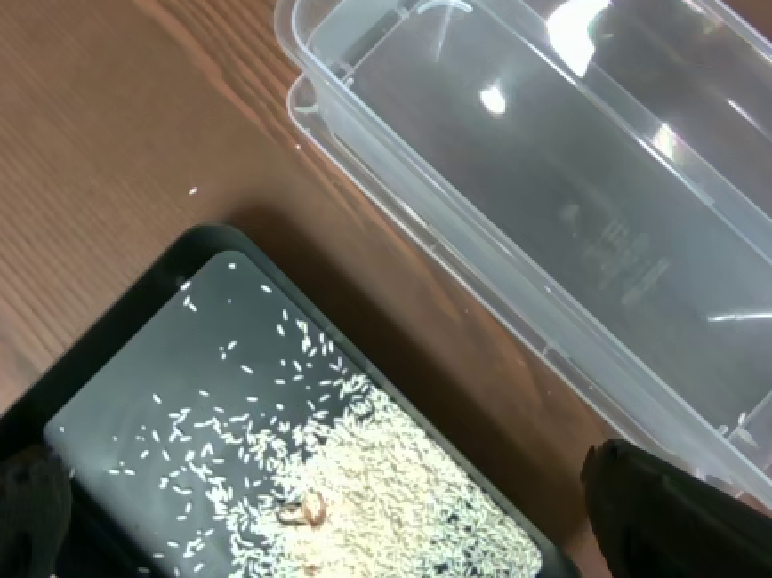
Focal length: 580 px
Prompt: how much do we shift the wrist sideways to center the fingers on the black tray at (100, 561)
[1] 12 cm left [2] 12 cm right
Response: 1

Prompt: Gripper-frame vertical error to the black tray?
[1] 21 cm down [2] 21 cm up
Response: 1

Prompt: Camera-to-black tray range?
[1] 59 cm [2] 31 cm
Response: 2

